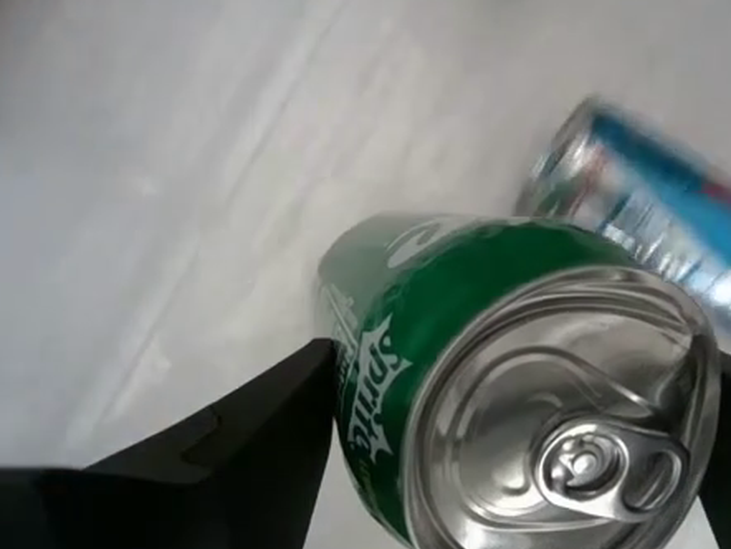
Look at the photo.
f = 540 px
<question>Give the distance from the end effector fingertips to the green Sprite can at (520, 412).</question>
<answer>It measures 3.4 cm.</answer>
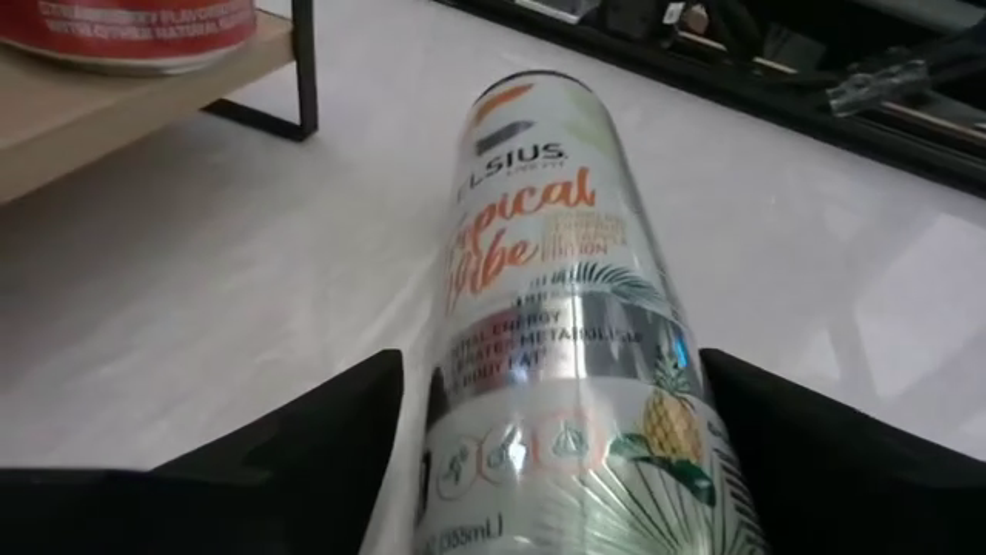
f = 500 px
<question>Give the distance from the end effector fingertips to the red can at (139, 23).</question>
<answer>It measures 12.6 cm.</answer>
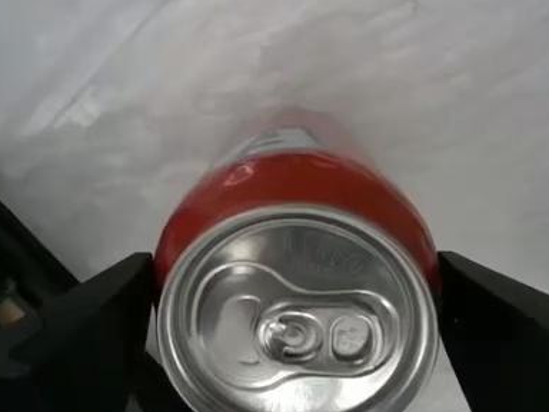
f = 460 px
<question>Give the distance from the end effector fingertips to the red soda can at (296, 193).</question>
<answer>It measures 3.2 cm.</answer>
